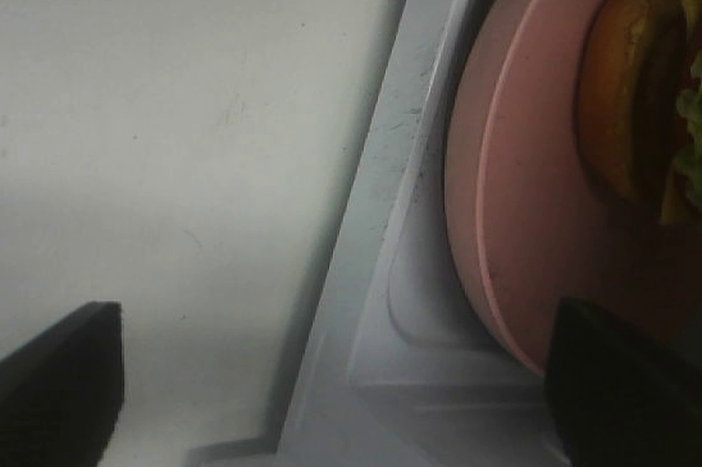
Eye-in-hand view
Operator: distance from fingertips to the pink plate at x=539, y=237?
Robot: Approx. 7.2 inches.
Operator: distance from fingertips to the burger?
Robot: Approx. 7.7 inches.
